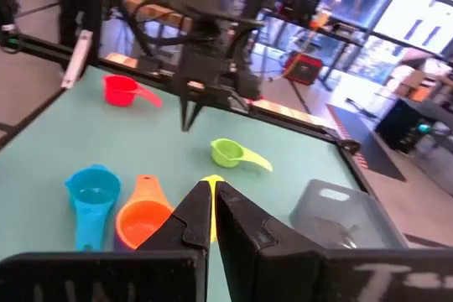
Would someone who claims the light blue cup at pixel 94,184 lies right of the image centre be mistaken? Yes.
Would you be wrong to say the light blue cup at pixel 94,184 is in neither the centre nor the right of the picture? No.
